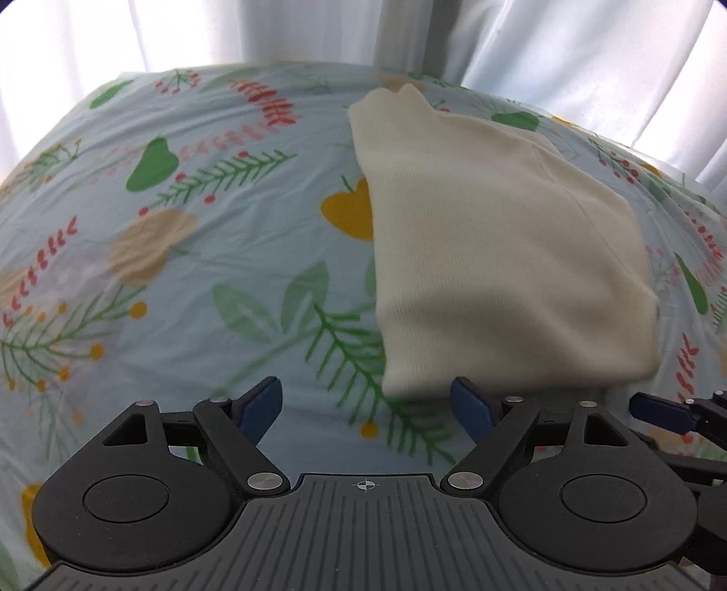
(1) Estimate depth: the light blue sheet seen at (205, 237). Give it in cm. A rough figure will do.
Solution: 23 cm
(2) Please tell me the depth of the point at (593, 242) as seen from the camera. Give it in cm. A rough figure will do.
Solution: 19 cm
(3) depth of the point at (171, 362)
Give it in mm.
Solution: 181 mm
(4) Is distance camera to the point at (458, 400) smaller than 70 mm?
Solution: no
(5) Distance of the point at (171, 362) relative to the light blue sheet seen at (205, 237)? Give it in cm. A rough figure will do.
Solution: 10 cm
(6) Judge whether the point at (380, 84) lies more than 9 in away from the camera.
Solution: yes
